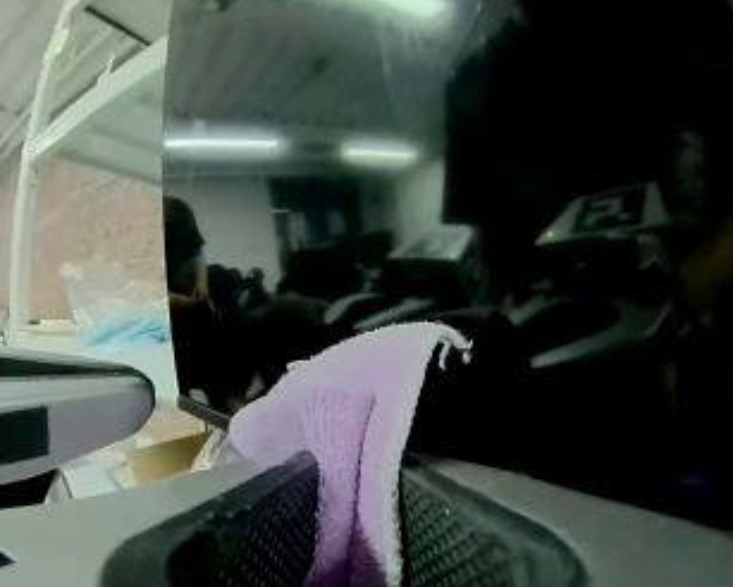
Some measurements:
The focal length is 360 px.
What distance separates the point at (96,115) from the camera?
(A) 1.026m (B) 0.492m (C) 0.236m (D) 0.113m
(B)
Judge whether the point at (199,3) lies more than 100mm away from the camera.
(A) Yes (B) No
(A)
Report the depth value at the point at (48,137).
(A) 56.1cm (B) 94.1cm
(A)
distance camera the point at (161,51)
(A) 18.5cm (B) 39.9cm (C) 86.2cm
(B)
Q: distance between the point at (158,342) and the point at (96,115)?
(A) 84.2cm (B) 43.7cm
(B)
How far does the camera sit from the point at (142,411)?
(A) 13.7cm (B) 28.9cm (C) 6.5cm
(A)
